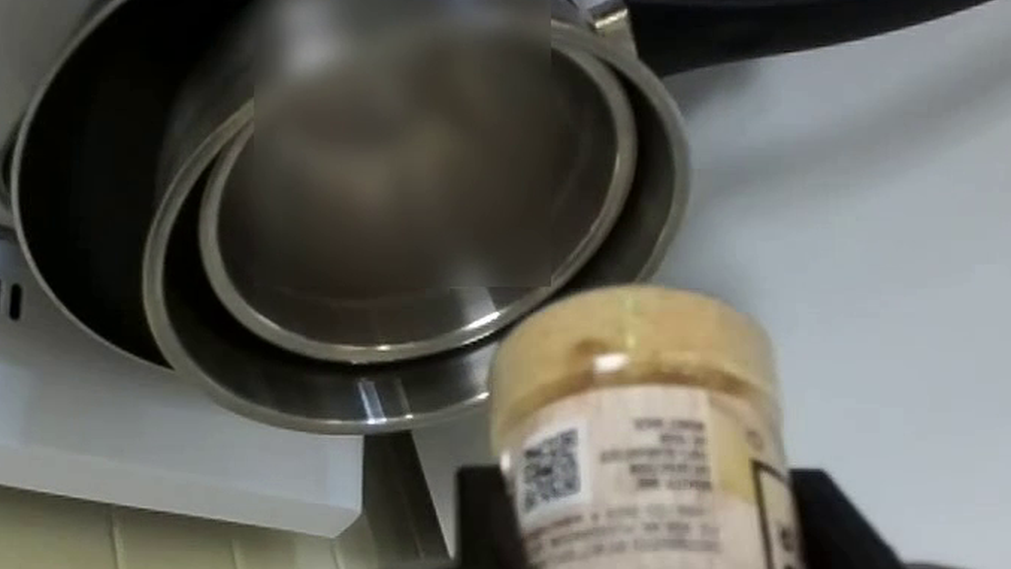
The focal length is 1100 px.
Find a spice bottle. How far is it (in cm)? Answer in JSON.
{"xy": [635, 380], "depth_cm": 14.9}
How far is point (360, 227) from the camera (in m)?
0.489
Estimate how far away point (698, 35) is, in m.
0.453
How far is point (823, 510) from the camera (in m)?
0.150
